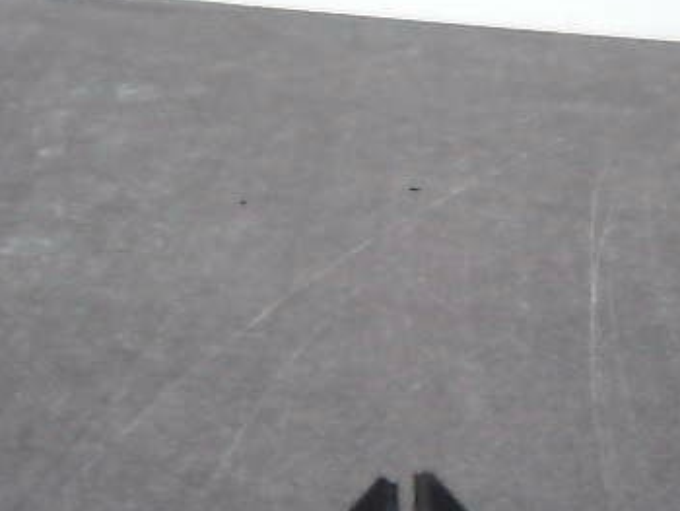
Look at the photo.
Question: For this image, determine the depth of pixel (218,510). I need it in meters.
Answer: ~0.265 m

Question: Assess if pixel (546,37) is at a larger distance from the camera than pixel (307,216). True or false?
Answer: True

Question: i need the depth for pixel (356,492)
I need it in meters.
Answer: ~0.273 m

